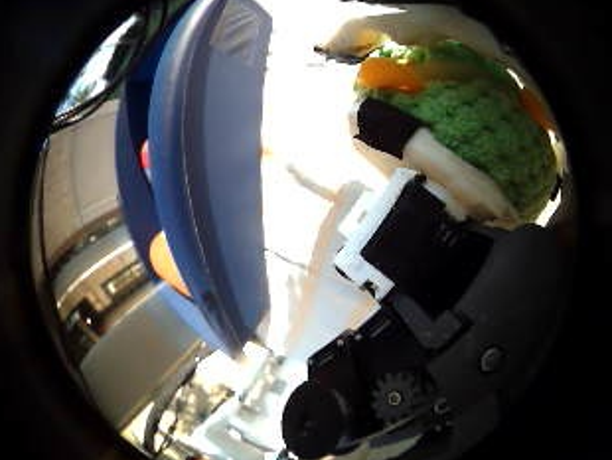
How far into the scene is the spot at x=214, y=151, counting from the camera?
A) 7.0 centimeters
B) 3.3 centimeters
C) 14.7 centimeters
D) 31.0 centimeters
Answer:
A
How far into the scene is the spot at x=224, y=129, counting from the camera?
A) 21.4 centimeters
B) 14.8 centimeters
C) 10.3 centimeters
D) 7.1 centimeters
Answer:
D
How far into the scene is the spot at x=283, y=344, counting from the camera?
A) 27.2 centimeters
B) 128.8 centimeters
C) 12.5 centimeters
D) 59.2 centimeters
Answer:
A
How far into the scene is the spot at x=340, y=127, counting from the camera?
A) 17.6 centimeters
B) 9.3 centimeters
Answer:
B
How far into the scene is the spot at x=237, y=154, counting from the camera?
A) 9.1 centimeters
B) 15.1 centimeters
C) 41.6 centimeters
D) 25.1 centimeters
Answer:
A
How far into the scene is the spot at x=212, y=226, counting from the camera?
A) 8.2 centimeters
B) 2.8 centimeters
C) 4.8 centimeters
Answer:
A
